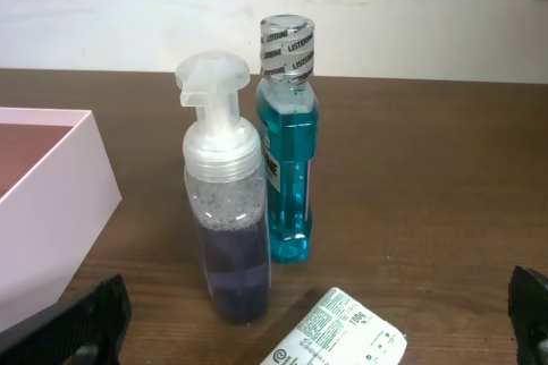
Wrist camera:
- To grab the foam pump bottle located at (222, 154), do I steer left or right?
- Left
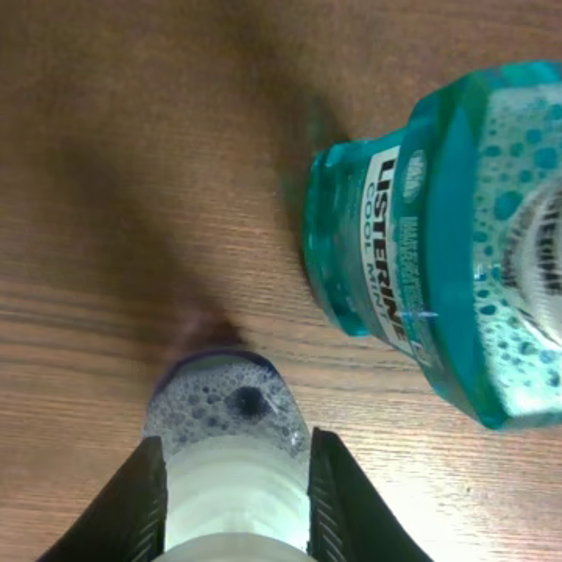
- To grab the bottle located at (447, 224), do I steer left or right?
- Right
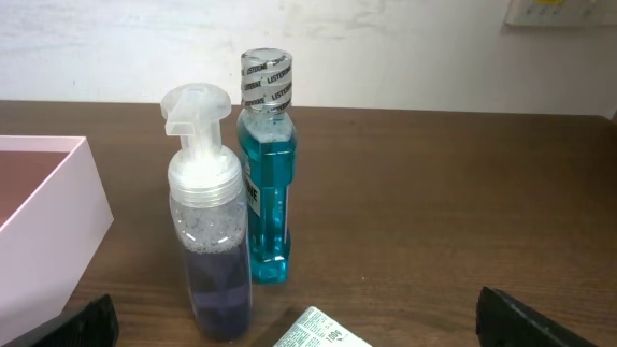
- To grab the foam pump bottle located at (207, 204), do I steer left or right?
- Left
